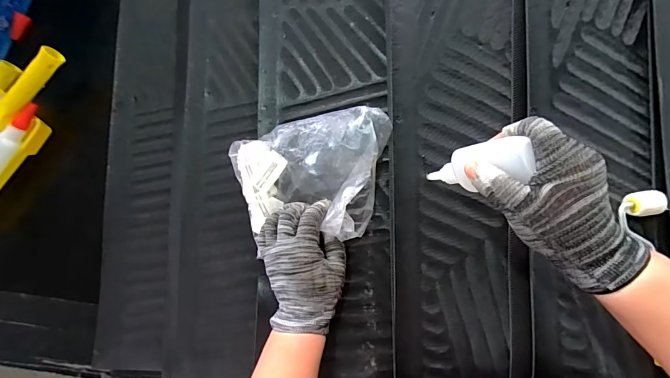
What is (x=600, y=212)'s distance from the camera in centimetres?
25.6

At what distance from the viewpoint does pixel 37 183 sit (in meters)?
0.501

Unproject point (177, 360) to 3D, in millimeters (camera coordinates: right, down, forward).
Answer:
(-201, 218, 444)

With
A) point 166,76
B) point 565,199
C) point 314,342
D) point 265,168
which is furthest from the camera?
point 166,76

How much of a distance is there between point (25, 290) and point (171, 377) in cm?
25.5

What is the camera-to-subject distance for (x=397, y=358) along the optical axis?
1.237ft

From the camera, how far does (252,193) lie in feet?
1.404

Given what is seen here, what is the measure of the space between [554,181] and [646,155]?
225mm

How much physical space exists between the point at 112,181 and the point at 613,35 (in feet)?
2.070

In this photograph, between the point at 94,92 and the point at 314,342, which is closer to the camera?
the point at 314,342

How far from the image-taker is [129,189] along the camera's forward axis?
1.552 ft

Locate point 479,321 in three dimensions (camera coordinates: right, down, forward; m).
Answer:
(0.155, 0.142, 0.376)

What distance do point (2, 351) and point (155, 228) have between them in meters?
0.294

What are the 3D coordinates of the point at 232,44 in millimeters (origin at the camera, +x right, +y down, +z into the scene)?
(-133, -188, 455)

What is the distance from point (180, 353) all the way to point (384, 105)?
0.400 metres

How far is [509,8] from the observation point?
15.44 inches

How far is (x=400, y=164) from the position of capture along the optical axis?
14.98 inches

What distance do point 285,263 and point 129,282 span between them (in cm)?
25.9

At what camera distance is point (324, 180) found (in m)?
0.416

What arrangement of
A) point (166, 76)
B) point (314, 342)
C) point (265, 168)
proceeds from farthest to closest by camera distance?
1. point (166, 76)
2. point (265, 168)
3. point (314, 342)

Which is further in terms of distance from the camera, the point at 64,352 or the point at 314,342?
the point at 64,352

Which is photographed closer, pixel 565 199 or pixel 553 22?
pixel 565 199

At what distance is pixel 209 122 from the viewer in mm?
452
